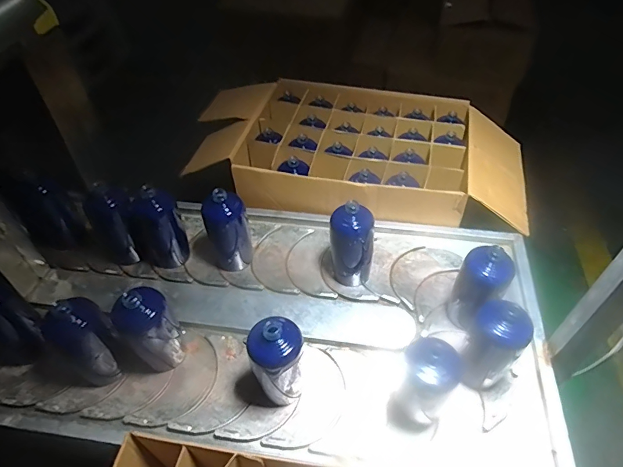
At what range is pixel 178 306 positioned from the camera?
0.854m

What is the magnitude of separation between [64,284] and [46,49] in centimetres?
45.8

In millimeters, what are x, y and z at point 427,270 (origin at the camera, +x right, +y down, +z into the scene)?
(247, 79, 910)

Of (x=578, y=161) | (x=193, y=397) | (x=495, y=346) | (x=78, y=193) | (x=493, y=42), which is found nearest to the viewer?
(x=495, y=346)

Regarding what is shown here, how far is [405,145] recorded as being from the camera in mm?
1059

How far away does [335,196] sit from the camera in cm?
98.7

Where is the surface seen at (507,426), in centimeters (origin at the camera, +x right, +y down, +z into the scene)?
(31.9, 31.3, 69.0)

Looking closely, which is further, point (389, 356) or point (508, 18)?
point (508, 18)

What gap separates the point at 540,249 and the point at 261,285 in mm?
1566

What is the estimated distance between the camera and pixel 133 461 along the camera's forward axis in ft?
1.971

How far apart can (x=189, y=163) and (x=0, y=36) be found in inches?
17.58

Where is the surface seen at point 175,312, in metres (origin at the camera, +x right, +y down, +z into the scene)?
(-0.260, 0.151, 0.843)

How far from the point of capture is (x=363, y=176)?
0.998 m

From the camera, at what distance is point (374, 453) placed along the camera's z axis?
2.258ft

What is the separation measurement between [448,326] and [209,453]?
0.473 metres

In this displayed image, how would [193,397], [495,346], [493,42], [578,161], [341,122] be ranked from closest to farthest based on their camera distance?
1. [495,346]
2. [193,397]
3. [341,122]
4. [493,42]
5. [578,161]

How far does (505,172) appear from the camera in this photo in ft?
3.402

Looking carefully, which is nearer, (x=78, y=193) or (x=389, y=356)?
(x=389, y=356)

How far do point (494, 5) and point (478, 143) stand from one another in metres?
1.024

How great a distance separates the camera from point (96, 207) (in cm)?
92.0

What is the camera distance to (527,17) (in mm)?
1717

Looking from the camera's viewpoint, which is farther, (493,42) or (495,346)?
(493,42)

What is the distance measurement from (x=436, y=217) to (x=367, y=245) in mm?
217
